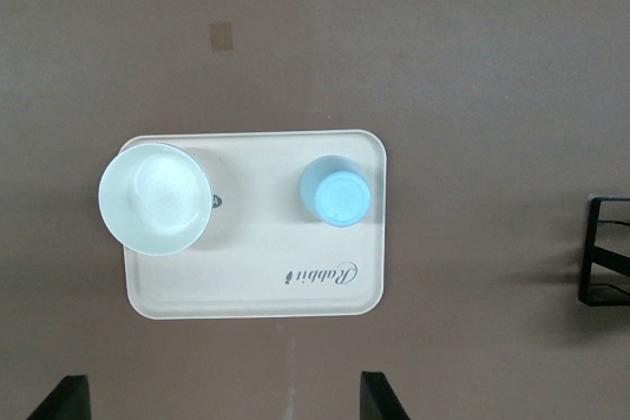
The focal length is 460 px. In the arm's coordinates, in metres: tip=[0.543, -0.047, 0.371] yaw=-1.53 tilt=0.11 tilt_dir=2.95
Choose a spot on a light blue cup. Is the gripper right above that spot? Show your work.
Light blue cup: pixel (335, 192)
Spot straight below the gripper: (255, 198)
Offset right in the image ≈ 0.080 m
Offset up in the image ≈ 0.021 m
Image right, in the arm's axes = (cos(yaw), sin(yaw)) = (cos(-1.53), sin(-1.53)) = (0.041, -0.999)
Image up, in the arm's axes = (-sin(yaw), cos(yaw)) = (0.999, 0.041)
Move = offset right × image right + offset up × image up = 0.080 × (0.041, -0.999) + 0.021 × (0.999, 0.041) = (0.024, -0.079) m
New position = tip + move = (0.543, -0.047) + (0.024, -0.079) = (0.567, -0.126) m
Length of the move = √(0.024² + (-0.079)²) = 0.083 m
Lined up (within 0.02 m)? 0.083 ≥ 0.02, so no
